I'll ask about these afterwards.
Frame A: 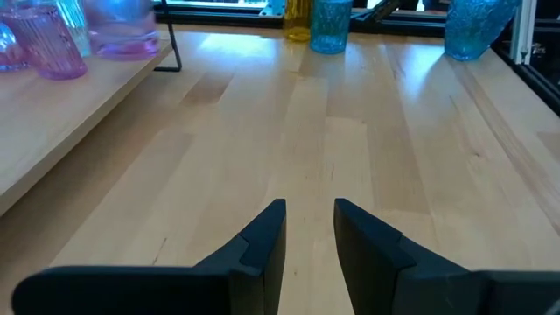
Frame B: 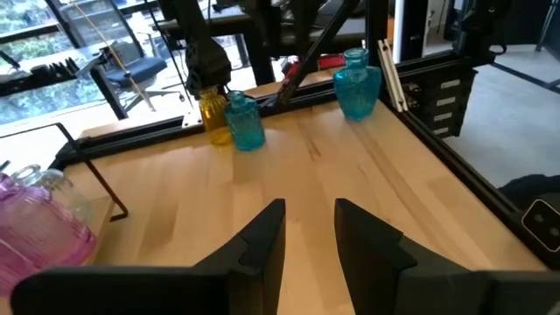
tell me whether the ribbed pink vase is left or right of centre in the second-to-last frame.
Left
